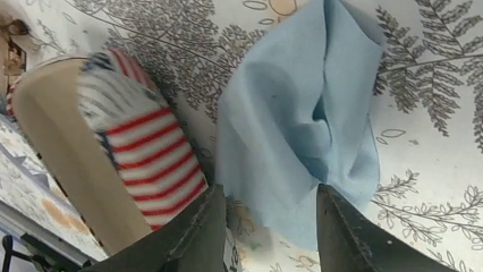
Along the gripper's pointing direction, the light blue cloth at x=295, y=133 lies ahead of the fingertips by 3.3cm.
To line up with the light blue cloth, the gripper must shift right.
